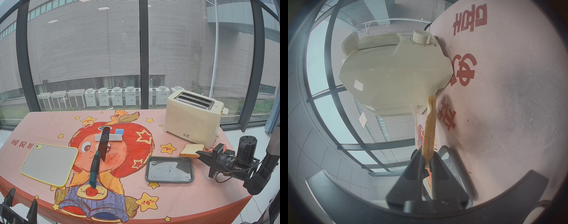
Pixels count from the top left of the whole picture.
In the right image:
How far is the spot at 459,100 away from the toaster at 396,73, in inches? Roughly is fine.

About 3 in, straight-line.

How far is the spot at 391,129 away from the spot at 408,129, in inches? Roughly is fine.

About 14 in, straight-line.

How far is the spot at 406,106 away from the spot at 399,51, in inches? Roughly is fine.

About 4 in, straight-line.

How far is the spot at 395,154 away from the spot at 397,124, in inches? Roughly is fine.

About 50 in, straight-line.

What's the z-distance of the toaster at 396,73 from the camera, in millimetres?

Roughly 78 mm from the viewpoint.

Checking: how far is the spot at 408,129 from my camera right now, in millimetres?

1653 mm from the camera.

